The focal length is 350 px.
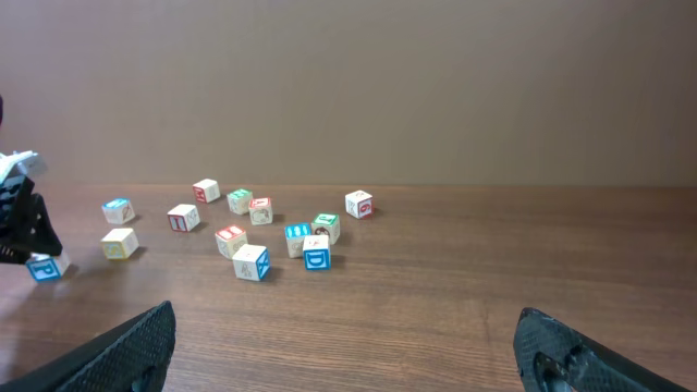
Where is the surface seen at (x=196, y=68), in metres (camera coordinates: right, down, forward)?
(-0.252, -0.215, 0.596)

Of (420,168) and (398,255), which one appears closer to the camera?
(398,255)

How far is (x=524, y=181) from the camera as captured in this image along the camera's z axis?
59.7 centimetres

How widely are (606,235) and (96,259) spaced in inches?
26.19

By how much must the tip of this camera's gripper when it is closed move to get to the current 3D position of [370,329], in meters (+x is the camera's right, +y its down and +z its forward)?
(0.024, 0.091, 0.235)

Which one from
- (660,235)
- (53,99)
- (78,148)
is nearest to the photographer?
(660,235)

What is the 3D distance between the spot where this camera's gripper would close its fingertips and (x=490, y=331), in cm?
27.4

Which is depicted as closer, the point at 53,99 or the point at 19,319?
the point at 19,319

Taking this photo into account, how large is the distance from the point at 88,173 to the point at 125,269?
1.343 feet

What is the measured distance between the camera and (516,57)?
1.696 ft

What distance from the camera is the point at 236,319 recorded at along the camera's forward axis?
0.35 m

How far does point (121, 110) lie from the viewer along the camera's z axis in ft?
2.14

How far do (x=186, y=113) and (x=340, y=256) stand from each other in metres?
0.41

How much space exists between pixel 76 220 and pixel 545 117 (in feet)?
2.55

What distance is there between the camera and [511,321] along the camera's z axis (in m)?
0.33

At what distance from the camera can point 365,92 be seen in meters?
0.57

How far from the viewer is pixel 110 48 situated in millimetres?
603

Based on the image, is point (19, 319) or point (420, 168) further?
point (420, 168)

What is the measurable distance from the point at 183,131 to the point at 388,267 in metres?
0.47

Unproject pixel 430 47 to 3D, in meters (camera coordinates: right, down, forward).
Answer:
(0.128, -0.221, 0.528)

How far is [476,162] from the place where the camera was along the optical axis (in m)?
0.60

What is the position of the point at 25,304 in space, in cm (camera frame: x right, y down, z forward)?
(-36.1, 12.4, 39.6)

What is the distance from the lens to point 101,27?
0.59 meters

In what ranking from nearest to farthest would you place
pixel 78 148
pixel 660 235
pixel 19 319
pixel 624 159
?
pixel 19 319, pixel 660 235, pixel 624 159, pixel 78 148

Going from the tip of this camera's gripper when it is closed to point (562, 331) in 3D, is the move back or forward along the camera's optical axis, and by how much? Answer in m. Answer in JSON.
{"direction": "back", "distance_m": 0.018}

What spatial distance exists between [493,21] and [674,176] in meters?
0.38

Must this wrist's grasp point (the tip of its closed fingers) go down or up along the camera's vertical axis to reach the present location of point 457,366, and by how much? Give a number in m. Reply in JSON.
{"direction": "down", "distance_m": 0.106}
